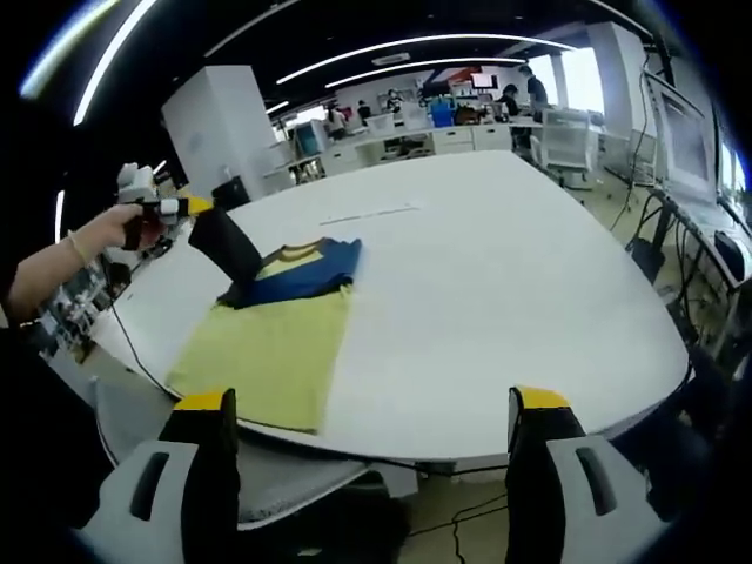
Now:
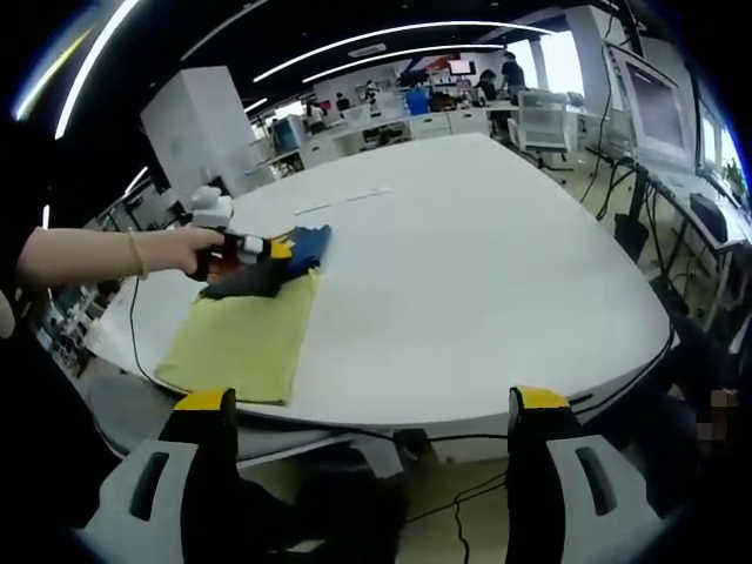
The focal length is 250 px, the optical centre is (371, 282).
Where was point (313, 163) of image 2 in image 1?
[335, 170]
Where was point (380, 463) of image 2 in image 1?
[396, 485]
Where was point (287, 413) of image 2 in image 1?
[317, 442]
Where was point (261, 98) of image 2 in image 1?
[283, 100]
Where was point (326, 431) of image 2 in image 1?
[358, 463]
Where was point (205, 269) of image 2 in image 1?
moved
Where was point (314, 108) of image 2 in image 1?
[336, 114]
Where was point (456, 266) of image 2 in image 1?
[496, 294]
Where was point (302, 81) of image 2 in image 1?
[325, 86]
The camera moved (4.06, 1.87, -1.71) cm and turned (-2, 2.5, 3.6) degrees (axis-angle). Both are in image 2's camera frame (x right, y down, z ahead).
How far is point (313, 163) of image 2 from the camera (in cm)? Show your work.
Same point in image 1: (335, 170)
Lens distortion: too large to triangulate
Depth by eye ≈ 237.9 cm
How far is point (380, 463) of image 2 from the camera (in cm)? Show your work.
Same point in image 1: (396, 485)
Lens distortion: too large to triangulate
Depth by eye ≈ 41.5 cm
